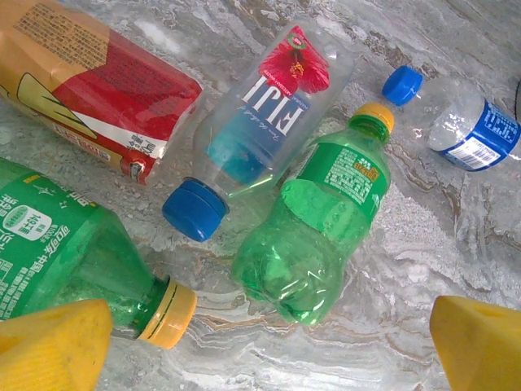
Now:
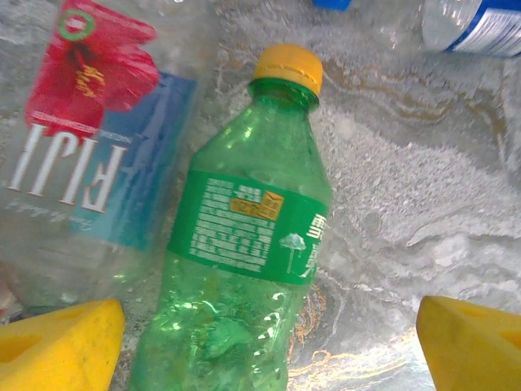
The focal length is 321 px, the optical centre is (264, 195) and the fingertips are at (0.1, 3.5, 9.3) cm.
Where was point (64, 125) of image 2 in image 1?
[276, 84]
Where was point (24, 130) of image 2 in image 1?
[257, 76]
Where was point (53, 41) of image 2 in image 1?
[283, 42]
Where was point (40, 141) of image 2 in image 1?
[263, 85]
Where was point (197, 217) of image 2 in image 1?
[332, 164]
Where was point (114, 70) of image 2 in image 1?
[309, 71]
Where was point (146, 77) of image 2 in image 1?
[323, 83]
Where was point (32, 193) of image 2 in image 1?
[253, 107]
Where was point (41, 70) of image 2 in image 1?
[273, 52]
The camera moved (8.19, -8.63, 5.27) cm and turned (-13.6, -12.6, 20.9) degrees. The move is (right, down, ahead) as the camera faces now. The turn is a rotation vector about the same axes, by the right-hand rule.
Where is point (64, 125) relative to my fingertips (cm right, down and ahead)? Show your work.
Match in image 1: (276, 84)
Lens distortion: small
Corrected for the turn = (276, 84) rotated by (13.6, 12.6, -20.9) degrees = (291, -23)
Disparity in x = 291 - 64 = 227 px
Pixels from centre = 291 - 264 = 27 px
Depth = (focal length * move right - pixels from centre * move ahead) / disparity = (321 * 8.19 - 27 * 5.27) / 227 = (2628.99 - 142.29) / 227 = 2486.7 / 227 = 11.0 cm
Right of the camera = (x - centre x) * depth / focal length = (64 - 264) * 11.0 / 321 = -6.9 cm
Down from the camera = (y - centre y) * depth / focal length = (125 - 195) * 11.0 / 321 = -2.4 cm
From the fingertips = (right, down, depth) - fingertips = (-6.9, -2.4, 11.0) - (0.1, 3.5, 9.3) = (-7.0, -5.9, 1.7) cm
Between the fingers? no
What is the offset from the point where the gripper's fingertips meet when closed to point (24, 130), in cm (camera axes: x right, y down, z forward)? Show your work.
Match in image 1: (257, 76)
Lens distortion: small
Corrected for the turn = (257, 76) rotated by (13.6, 12.6, -20.9) degrees = (267, -22)
Disparity in x = 267 - 24 = 243 px
Pixels from centre = 267 - 264 = 3 px
Depth = (focal length * move right - pixels from centre * move ahead) / disparity = (321 * 8.19 - 3 * 5.27) / 243 = (2628.99 - 15.81) / 243 = 2613.18 / 243 = 10.8 cm
Right of the camera = (x - centre x) * depth / focal length = (24 - 264) * 10.8 / 321 = -8.1 cm
Down from the camera = (y - centre y) * depth / focal length = (130 - 195) * 10.8 / 321 = -2.2 cm
From the fingertips = (right, down, depth) - fingertips = (-8.1, -2.2, 10.8) - (0.1, 3.5, 9.3) = (-8.2, -5.7, 1.5) cm
Between the fingers? no
